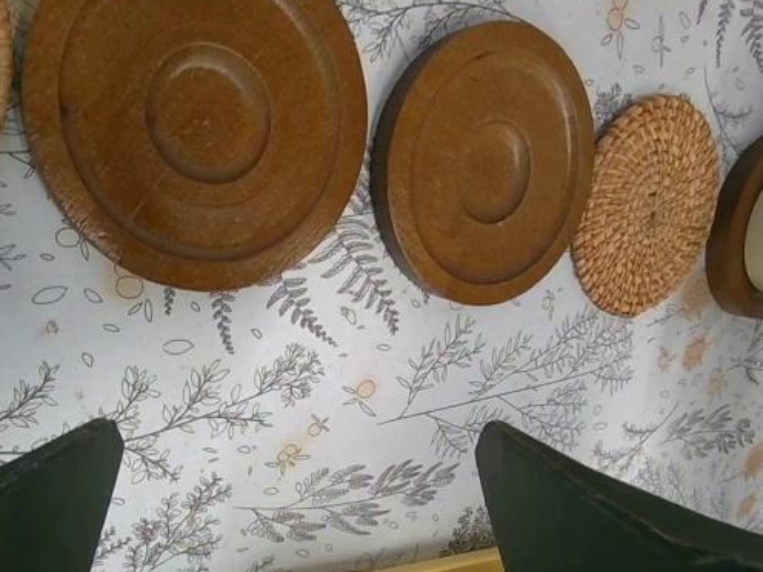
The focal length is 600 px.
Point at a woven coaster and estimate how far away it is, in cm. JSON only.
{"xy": [640, 240], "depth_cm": 29.8}
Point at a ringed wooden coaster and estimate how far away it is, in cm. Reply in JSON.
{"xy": [729, 283], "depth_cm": 33.5}
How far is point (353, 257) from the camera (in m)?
0.23
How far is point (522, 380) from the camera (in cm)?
29.3
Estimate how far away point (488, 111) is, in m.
0.23
